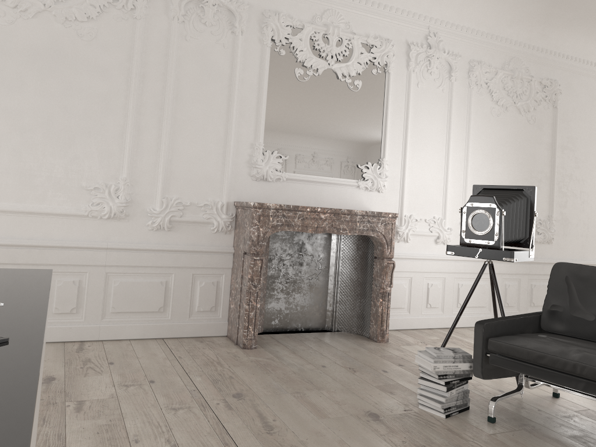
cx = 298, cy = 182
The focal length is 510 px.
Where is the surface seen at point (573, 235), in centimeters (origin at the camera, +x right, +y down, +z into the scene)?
(359, 69, 670)

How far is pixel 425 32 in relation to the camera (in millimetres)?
5750

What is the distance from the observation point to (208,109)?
471cm

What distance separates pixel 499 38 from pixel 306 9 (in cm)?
255

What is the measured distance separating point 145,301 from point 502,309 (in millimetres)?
2891

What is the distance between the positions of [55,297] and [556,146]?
19.5 feet

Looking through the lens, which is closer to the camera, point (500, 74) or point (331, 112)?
point (331, 112)

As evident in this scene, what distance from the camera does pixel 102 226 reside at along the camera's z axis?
4314 millimetres

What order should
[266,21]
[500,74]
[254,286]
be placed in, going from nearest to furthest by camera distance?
[254,286] → [266,21] → [500,74]

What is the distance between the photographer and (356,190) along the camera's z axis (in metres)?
5.35

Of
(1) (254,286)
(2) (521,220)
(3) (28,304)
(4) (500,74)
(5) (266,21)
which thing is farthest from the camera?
(4) (500,74)

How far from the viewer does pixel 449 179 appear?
19.2 feet

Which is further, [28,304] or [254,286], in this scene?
[254,286]

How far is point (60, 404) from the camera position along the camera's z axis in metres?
2.93

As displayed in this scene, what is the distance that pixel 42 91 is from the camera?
4146mm

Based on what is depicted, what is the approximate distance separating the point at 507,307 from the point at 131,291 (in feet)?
14.4

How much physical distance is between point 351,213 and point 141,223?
1872mm

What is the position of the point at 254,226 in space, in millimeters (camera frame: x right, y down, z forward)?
(-375, 373, 4386)

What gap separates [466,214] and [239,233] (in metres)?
1.96

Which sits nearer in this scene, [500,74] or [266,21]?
[266,21]

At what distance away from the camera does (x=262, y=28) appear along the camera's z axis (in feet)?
16.2

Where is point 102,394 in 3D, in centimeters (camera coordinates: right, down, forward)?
(-118, 128, 311)

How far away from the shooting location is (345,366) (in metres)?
4.05
